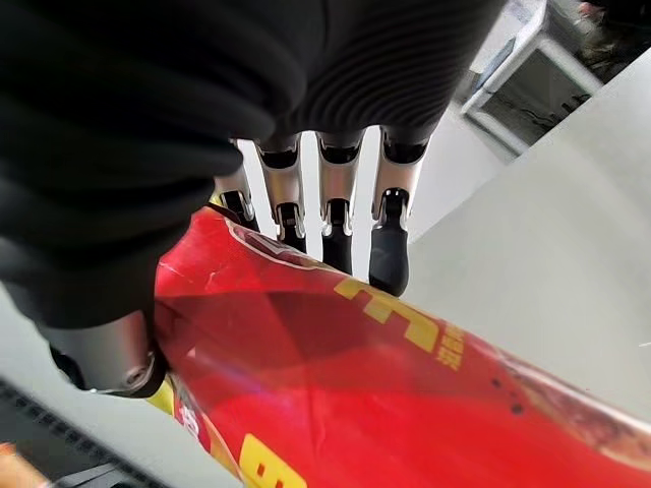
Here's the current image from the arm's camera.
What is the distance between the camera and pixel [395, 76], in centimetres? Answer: 6.9 cm
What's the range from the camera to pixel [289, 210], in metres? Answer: 0.150 m
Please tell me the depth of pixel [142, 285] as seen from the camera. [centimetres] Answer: 7.0 cm
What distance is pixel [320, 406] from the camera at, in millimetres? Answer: 77 mm
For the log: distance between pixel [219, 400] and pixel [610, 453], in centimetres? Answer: 9.3 cm
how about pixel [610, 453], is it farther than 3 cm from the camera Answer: yes
